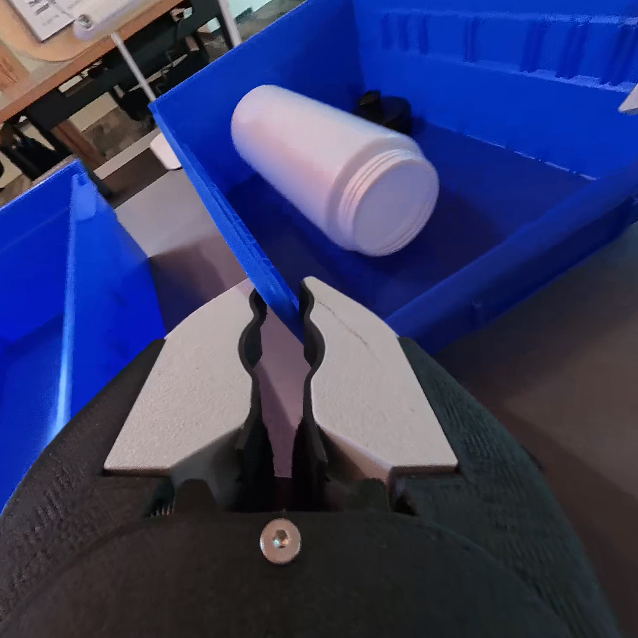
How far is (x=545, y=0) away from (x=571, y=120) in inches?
2.46

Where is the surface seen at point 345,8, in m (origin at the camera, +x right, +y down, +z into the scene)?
(0.021, -0.275, 0.294)

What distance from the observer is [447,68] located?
255 mm

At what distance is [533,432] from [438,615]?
0.135m

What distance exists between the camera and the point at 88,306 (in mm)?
152

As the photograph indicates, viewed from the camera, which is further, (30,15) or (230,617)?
(30,15)

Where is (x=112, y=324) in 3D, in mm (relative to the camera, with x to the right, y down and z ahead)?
(-110, 2, 167)

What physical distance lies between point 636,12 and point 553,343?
0.498 ft

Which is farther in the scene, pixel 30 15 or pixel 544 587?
pixel 30 15

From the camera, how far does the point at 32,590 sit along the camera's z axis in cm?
4.5

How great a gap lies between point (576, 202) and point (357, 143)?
10.1cm

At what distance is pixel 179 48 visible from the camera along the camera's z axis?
1793 millimetres

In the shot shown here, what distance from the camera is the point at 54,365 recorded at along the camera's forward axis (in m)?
0.280

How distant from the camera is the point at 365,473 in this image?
0.067 metres

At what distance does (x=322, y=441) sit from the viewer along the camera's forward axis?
7.1 centimetres

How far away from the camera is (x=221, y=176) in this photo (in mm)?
331

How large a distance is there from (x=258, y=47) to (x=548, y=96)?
225mm

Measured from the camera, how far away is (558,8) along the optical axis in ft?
0.601

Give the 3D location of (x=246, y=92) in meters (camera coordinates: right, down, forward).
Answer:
(-0.068, -0.207, 0.296)

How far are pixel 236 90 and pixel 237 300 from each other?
0.277 metres
